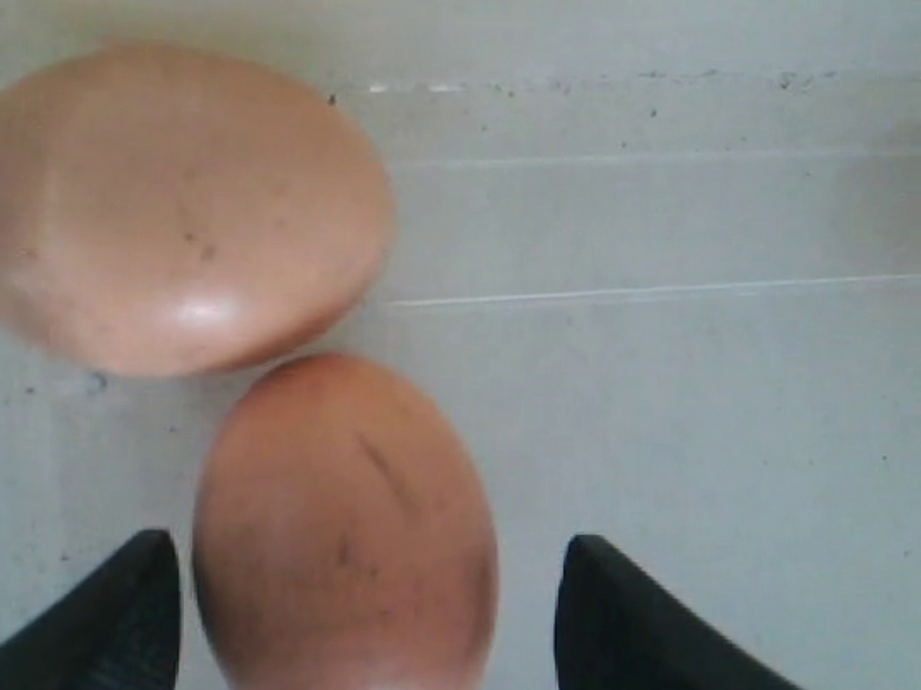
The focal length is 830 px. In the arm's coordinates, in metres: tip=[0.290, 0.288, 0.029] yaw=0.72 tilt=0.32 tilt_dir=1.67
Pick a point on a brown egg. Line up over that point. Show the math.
Brown egg: at (344, 547)
Where the gripper would land: (374, 590)
Gap right in the picture ≈ -0.007 m
Gap up in the picture ≈ 0.010 m
Picture right, in the arm's axes = (cos(yaw), sin(yaw)) = (cos(0.72), sin(0.72)) = (0.752, 0.659)
Picture up, in the arm's axes = (-sin(yaw), cos(yaw)) = (-0.659, 0.752)
Move = gap right × picture right + gap up × picture up = -0.007 × (0.752, 0.659) + 0.010 × (-0.659, 0.752) = (-0.012, 0.003) m
New position = tip + move = (0.290, 0.288) + (-0.012, 0.003) = (0.278, 0.291) m
Length of the move = √((-0.012)² + 0.003²) = 0.012 m
Lined up already (within 0.02 m)? 0.012 < 0.02, so yes
